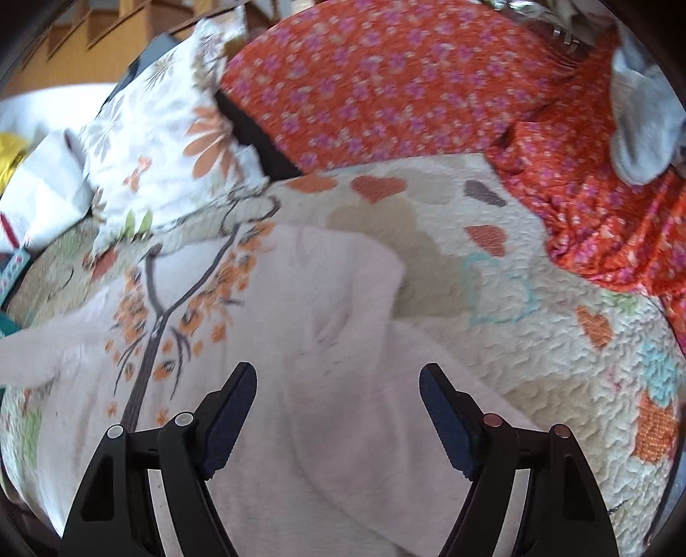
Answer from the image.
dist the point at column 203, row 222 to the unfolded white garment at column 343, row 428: 39 cm.
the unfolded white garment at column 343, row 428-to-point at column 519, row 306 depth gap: 5 cm.
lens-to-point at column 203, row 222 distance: 39 cm.
